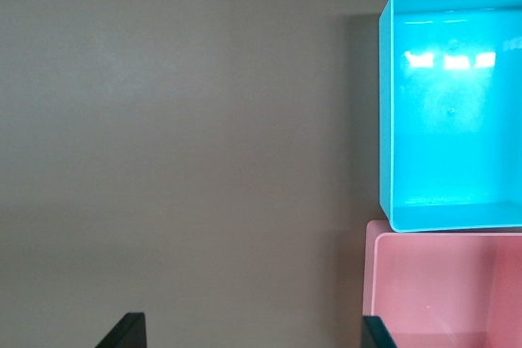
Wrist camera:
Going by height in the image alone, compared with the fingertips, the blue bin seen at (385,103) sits higher.
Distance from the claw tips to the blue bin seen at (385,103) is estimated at 44 cm.
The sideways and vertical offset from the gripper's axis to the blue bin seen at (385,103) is 16 cm right and 14 cm up.
